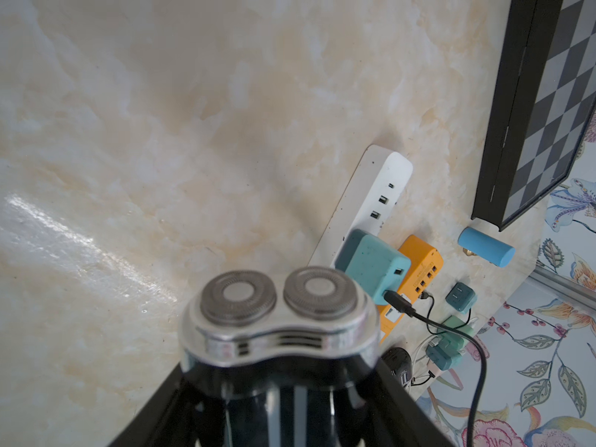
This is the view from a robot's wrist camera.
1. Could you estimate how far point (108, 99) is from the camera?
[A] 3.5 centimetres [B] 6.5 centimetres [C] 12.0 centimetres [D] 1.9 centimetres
[C]
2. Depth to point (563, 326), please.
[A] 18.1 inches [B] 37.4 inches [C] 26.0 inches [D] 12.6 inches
[C]
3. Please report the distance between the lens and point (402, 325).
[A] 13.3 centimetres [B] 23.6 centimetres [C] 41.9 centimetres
[C]
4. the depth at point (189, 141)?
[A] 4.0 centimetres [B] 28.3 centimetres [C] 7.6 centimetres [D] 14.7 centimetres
[D]
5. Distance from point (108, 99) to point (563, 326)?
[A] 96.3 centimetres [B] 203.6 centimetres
[A]
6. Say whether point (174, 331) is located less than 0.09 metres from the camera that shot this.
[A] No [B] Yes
[A]
